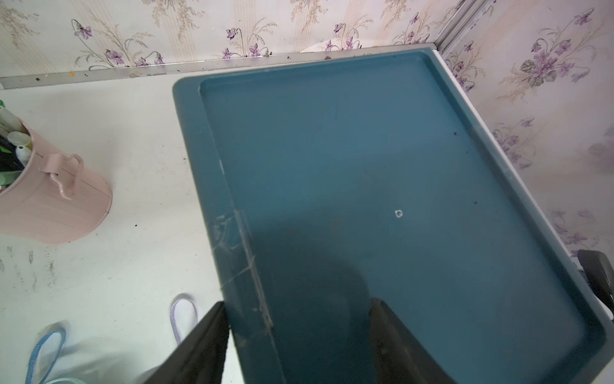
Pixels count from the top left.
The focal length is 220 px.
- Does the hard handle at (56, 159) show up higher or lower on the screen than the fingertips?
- higher
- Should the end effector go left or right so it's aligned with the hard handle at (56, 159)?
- left
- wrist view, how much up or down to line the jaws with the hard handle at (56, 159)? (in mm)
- 20 millimetres up
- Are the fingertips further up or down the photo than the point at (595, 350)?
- up
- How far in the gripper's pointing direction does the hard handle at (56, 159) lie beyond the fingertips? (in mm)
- about 132 millimetres
